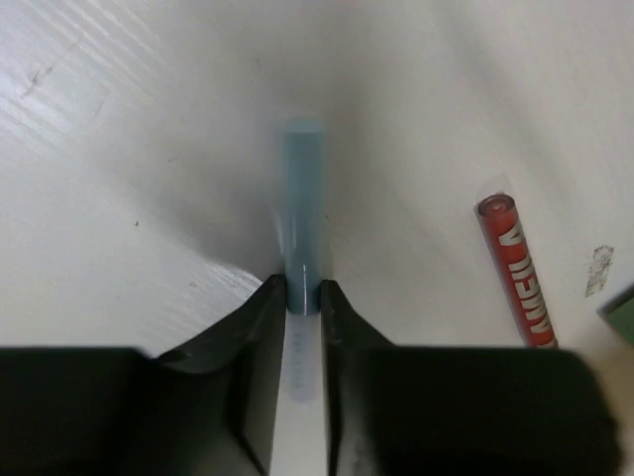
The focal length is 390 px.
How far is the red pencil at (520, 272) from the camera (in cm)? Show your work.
Actual size ≈ 1.3 cm
Endpoints: (502, 279), (533, 268)
Size in the image = √((533 − 502)² + (279 − 268)²) = 33 px
Depth = focal length × actual size ÷ size in the image = 390 × 1.3 ÷ 33 = 15.4 cm
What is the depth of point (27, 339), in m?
0.14
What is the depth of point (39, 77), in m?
0.10
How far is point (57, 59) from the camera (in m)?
0.10
